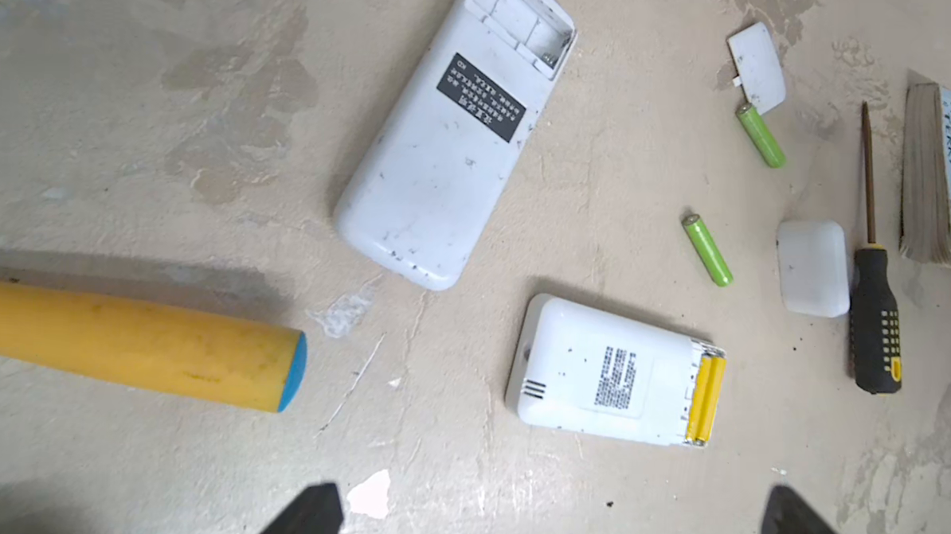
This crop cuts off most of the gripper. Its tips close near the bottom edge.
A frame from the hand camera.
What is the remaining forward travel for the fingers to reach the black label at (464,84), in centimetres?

15.4 centimetres

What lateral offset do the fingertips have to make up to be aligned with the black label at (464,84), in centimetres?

left by 3.1 centimetres

